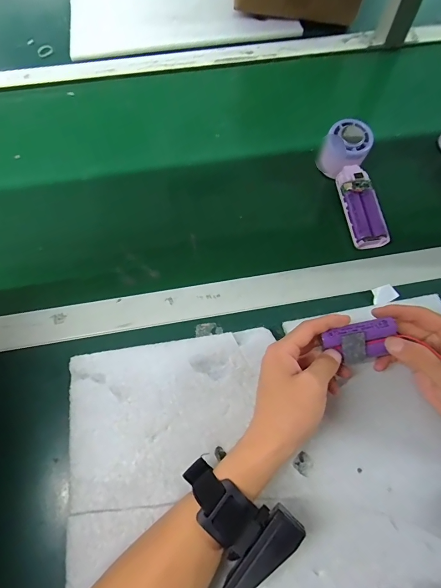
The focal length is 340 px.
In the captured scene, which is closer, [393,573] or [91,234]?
[393,573]

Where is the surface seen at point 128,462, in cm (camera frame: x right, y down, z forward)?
(-8.4, 15.3, 31.0)

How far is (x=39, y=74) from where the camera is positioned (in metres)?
0.555

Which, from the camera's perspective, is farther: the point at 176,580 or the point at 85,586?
the point at 85,586

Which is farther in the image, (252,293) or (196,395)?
(252,293)

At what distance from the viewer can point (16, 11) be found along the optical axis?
0.633 meters

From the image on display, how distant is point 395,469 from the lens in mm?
315

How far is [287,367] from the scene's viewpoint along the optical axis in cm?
28.2

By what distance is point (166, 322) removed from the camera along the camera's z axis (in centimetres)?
38.1

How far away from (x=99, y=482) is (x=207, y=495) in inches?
4.41

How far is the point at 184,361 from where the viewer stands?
0.350 metres

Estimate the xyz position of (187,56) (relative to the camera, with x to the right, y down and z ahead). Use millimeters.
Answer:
(-55, -395, 568)

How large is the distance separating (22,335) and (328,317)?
0.319 meters

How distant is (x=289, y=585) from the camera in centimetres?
27.5

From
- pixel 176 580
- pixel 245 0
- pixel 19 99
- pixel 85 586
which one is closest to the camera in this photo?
pixel 176 580

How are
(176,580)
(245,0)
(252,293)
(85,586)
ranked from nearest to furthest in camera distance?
(176,580) < (85,586) < (252,293) < (245,0)

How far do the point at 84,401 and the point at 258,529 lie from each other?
19.0 cm

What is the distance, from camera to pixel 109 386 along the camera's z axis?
0.337 metres

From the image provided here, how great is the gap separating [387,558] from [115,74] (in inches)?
28.12

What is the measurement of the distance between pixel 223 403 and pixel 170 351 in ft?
0.245

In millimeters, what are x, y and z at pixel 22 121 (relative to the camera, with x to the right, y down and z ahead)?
(-303, -263, 520)

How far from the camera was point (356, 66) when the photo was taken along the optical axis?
1.976ft

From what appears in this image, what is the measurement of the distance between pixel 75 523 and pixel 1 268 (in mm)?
421
